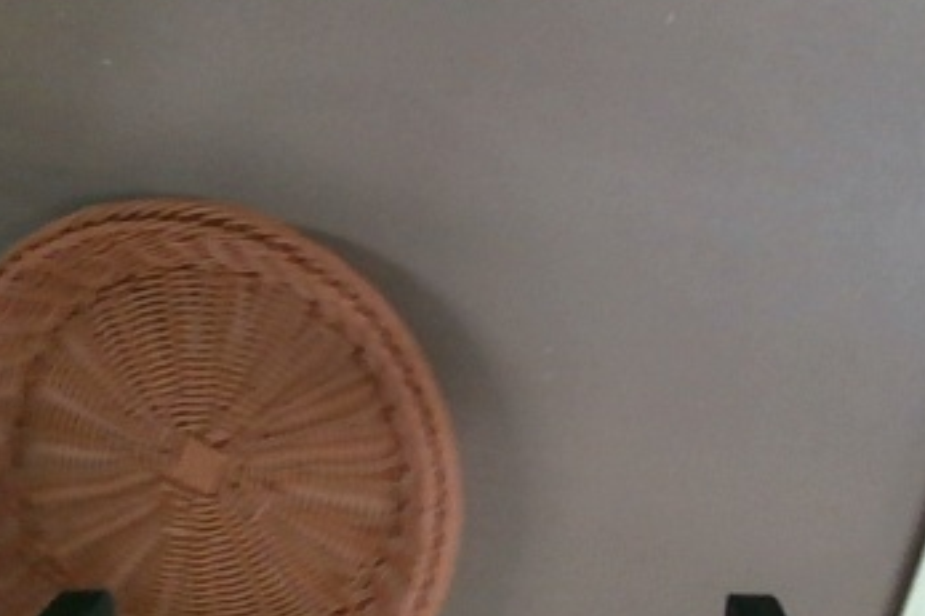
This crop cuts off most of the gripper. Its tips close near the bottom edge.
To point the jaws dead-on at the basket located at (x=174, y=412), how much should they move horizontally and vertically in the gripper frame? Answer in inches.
Left 6.5 inches, down 3.5 inches
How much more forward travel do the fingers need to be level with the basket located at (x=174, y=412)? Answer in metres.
0.388 metres
